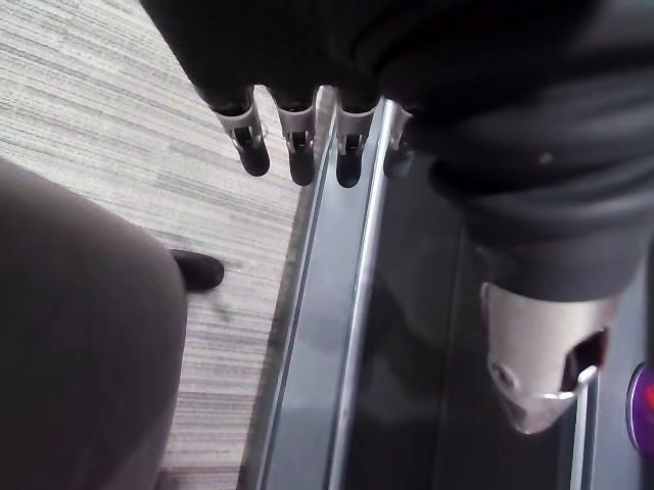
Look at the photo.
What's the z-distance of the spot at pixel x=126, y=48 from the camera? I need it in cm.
52.6 centimeters.
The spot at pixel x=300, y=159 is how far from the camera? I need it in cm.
16.6 centimeters.
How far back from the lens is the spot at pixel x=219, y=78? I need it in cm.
8.6 centimeters.
